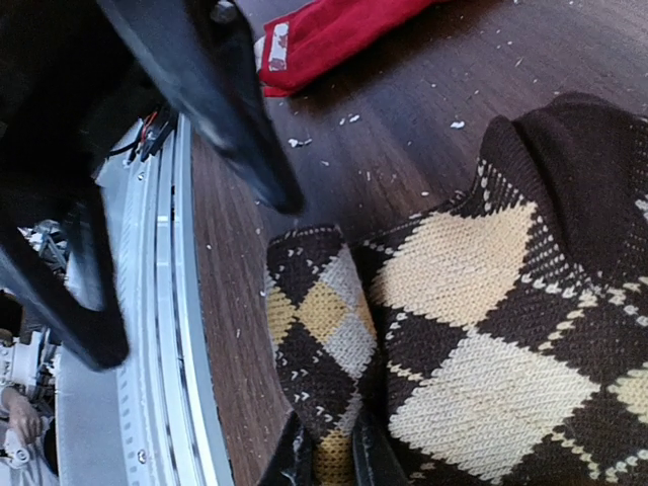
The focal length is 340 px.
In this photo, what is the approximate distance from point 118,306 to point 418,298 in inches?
3.32

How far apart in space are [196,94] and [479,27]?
12.1 centimetres

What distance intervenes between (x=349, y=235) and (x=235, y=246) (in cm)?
7.3

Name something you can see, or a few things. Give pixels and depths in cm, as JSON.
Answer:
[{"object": "argyle sock", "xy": [486, 335], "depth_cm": 7.4}]

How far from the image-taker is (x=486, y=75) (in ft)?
0.349

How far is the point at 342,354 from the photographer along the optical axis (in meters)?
0.082

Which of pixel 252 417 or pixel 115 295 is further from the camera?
pixel 252 417

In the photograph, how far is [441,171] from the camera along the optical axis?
108 millimetres

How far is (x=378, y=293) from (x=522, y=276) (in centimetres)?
3.9

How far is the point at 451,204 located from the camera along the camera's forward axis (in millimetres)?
92

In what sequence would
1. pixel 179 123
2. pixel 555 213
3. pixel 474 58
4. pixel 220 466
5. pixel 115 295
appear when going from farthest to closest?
1. pixel 179 123
2. pixel 220 466
3. pixel 474 58
4. pixel 115 295
5. pixel 555 213

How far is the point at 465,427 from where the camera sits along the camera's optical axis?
6.8cm

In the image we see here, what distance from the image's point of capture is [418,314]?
0.084 metres

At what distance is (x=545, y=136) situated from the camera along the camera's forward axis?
0.072 m

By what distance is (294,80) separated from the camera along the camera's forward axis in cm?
16.1

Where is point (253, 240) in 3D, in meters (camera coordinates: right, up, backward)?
(-0.036, 0.000, -0.163)

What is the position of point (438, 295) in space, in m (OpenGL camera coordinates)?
(0.028, -0.014, -0.083)

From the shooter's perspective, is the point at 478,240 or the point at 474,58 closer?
the point at 478,240
